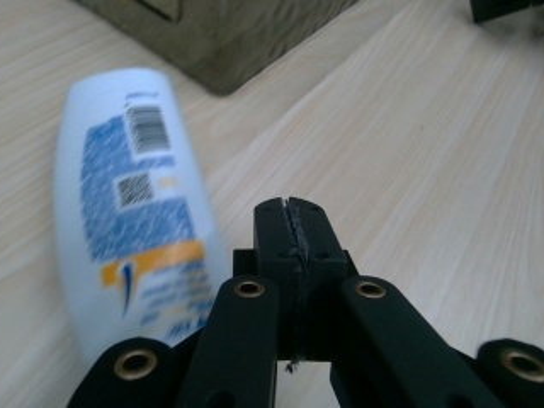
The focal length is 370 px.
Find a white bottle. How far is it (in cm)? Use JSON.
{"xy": [141, 254], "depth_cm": 12.5}
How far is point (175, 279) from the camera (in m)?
0.121
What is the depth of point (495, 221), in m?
0.203
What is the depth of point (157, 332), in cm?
11.4
